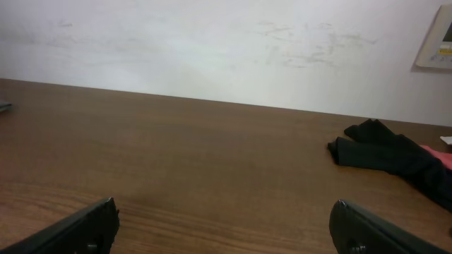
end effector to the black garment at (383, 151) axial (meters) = 0.28
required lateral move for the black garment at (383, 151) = right
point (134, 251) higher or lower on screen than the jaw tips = lower
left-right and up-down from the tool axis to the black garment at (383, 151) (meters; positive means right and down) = [0.29, 0.14]
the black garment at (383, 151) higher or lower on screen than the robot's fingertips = higher
